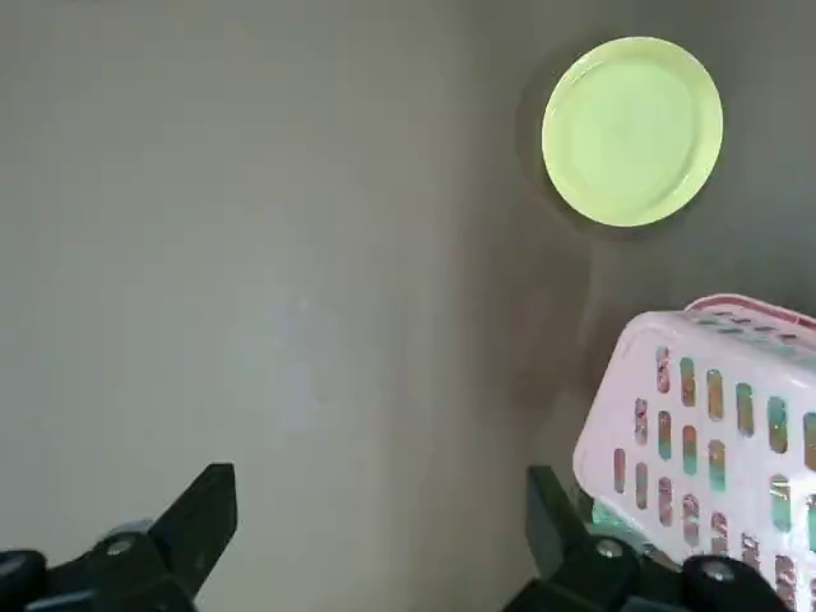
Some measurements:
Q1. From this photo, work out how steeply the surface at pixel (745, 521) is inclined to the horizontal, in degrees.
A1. ~70 degrees

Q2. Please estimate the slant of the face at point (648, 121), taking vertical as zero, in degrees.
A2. ~88 degrees

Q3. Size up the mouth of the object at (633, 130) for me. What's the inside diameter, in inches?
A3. ~6.8 inches

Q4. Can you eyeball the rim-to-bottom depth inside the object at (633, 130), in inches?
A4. ~0.5 inches

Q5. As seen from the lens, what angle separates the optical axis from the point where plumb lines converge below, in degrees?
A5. ~9 degrees

